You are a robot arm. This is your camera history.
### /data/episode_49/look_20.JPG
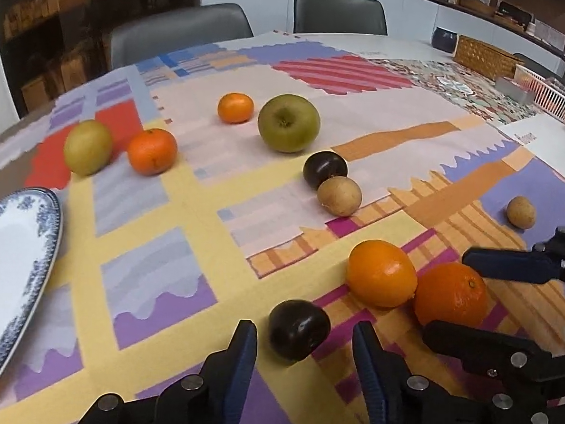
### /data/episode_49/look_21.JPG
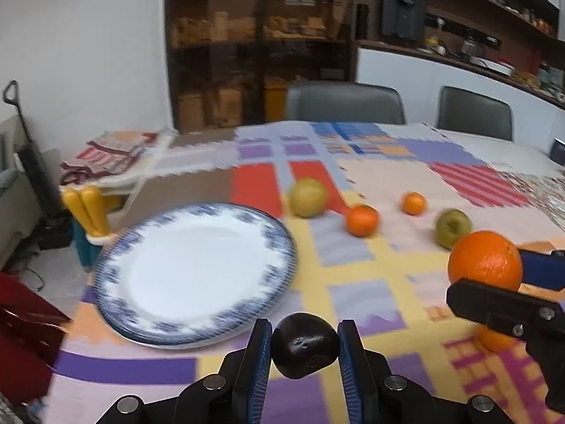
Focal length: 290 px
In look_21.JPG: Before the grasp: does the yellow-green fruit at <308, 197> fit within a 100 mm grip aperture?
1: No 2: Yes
2
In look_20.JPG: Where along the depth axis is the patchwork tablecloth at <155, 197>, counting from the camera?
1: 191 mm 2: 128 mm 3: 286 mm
1
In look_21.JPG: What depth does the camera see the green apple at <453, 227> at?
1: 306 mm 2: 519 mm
1
